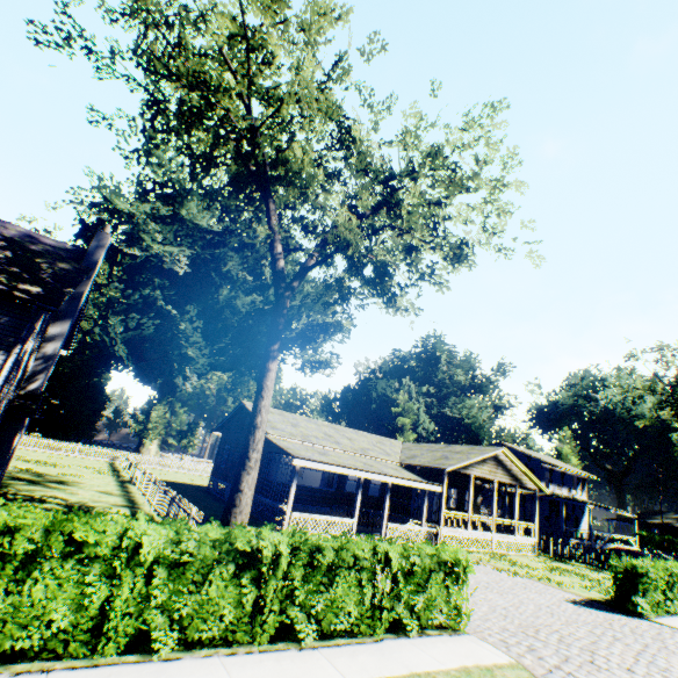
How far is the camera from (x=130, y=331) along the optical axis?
41343 millimetres

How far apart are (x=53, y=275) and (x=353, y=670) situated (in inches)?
690

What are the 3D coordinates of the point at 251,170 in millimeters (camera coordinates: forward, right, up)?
(15449, -3575, 6949)

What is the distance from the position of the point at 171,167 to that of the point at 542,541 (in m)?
49.3

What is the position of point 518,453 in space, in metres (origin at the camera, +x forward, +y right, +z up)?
(43.79, 21.58, -13.72)

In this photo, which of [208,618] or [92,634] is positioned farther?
[208,618]

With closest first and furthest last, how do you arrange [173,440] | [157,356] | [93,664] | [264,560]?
[93,664] < [264,560] < [157,356] < [173,440]

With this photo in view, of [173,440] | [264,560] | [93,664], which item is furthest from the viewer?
[173,440]

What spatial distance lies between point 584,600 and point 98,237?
2706 cm

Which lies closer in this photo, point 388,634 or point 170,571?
point 170,571

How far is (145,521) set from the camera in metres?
6.45

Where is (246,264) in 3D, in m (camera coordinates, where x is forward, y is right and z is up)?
(48.08, -11.73, 9.58)

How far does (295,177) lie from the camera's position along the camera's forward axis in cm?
1655

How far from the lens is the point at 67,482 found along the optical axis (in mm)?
21140

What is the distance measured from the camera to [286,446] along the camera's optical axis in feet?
65.9

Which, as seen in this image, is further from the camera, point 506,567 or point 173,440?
point 173,440

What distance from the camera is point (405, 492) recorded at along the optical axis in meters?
26.0

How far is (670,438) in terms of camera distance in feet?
230

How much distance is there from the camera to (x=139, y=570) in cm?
574

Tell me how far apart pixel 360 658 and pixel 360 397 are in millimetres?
57630

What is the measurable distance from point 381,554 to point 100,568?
538cm

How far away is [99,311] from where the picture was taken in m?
37.6

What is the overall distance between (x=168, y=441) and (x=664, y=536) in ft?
271
